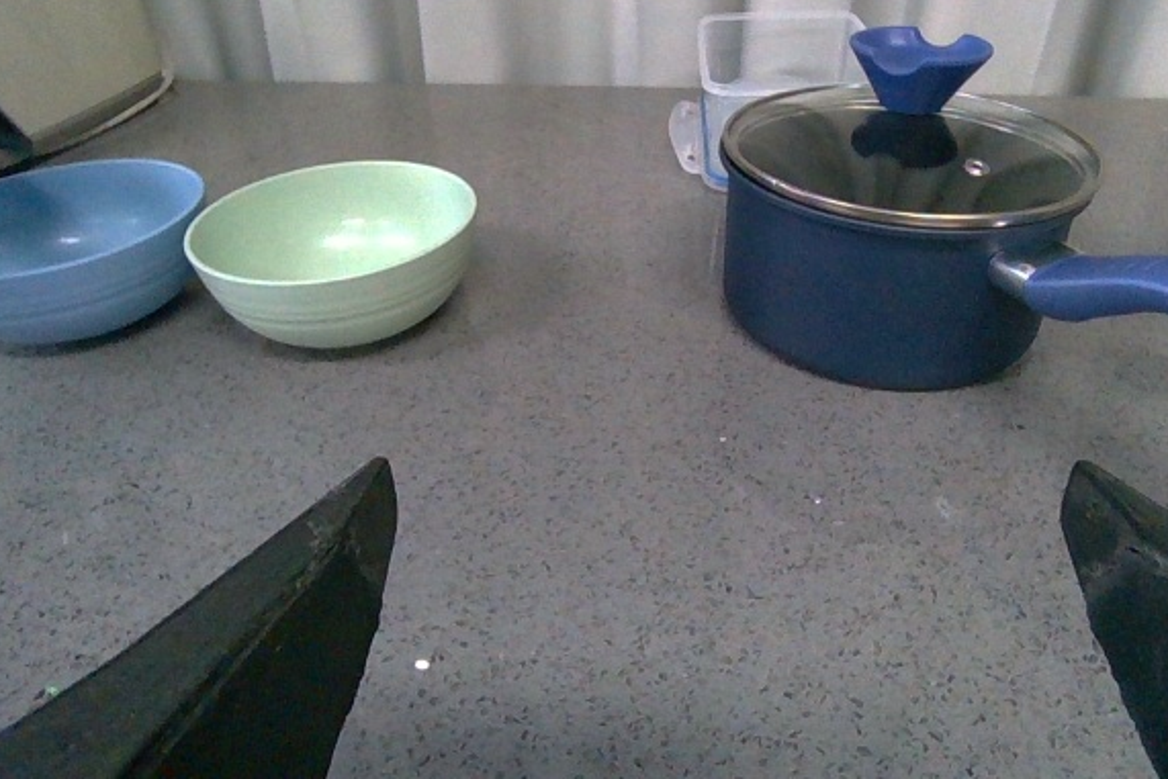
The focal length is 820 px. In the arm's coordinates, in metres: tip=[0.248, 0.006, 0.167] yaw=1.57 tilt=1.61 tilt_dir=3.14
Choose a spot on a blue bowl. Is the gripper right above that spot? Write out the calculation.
Blue bowl: pixel (93, 262)
Where the gripper would land: below the image
Gap right in the image ≈ -0.257 m
Gap up in the image ≈ 0.250 m
Image right, in the arm's axes = (cos(yaw), sin(yaw)) = (cos(1.57), sin(1.57)) = (0.001, 1.000)
Image up, in the arm's axes = (-sin(yaw), cos(yaw)) = (-1.000, 0.001)
Move = gap right * image right + gap up * image up = -0.257 * (0.001, 1.000) + 0.250 * (-1.000, 0.001) = (-0.250, -0.257) m
Target = tip + move = (0.248, 0.006) + (-0.250, -0.257) = (-0.002, -0.251) m
Length of the move = sqrt((-0.250)^2 + (-0.257)^2) = 0.359 m
Lined up (within 0.02 m)? 0.359 >= 0.02, so no
